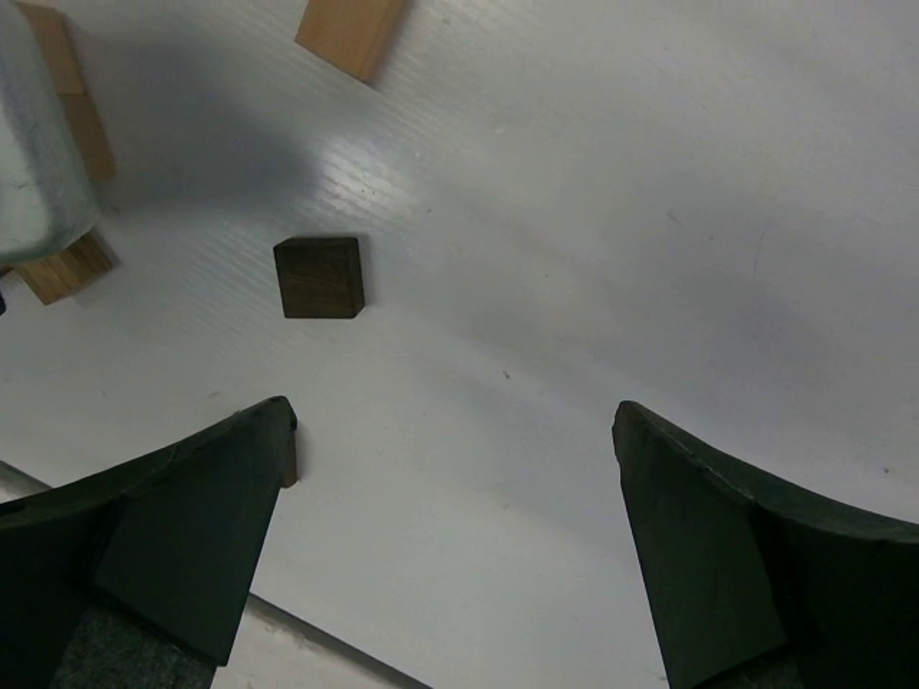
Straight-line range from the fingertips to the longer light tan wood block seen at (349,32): 13.0 centimetres.
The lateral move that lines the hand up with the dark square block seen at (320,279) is 5.4 centimetres left.
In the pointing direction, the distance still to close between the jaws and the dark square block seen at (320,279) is 7.7 centimetres.
